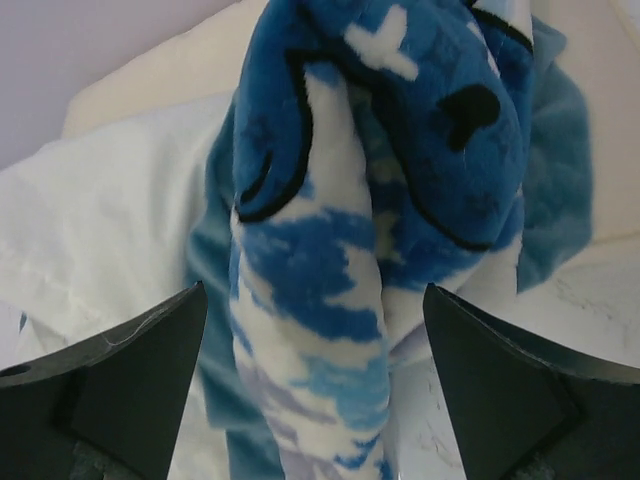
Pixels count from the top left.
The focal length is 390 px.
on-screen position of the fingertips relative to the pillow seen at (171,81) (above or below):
below
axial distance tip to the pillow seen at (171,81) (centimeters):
25.1
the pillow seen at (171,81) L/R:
left
